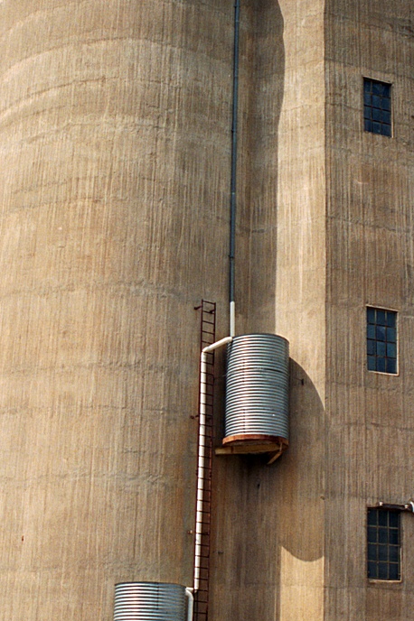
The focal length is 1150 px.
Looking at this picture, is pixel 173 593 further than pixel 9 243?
No

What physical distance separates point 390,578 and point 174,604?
16.8 feet

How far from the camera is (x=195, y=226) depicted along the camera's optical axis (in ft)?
94.8

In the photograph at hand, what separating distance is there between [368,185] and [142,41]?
6911 mm

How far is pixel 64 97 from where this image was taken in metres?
29.9

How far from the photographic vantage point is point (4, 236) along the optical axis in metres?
29.5

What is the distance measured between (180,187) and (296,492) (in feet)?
26.8

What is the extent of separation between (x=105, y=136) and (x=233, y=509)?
9.83 metres

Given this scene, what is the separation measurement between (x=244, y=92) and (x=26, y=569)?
1370 centimetres

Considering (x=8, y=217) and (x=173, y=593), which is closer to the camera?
(x=173, y=593)

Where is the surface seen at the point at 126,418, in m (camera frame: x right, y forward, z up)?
(-1.88, 26.74, -2.52)

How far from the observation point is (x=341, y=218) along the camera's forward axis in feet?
93.5

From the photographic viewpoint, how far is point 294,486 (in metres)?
26.7

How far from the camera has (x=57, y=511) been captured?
26.0m

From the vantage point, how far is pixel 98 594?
25.4 meters

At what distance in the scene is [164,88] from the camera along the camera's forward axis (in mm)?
29708

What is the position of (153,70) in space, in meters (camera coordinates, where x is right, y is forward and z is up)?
(-1.37, 29.75, 6.13)

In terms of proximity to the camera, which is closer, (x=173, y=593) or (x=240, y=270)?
(x=173, y=593)

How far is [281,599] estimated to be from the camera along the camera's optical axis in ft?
85.6

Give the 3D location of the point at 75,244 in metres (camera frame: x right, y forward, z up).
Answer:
(-3.21, 28.26, 1.62)

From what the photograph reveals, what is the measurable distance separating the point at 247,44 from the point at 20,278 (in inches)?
354
